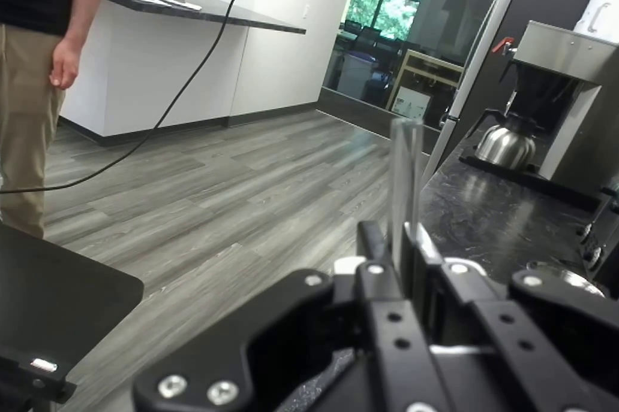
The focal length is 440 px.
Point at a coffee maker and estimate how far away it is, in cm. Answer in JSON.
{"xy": [599, 87], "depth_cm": 114.8}
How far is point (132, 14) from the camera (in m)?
2.43
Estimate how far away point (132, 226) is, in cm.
207.4
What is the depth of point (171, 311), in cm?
165.4
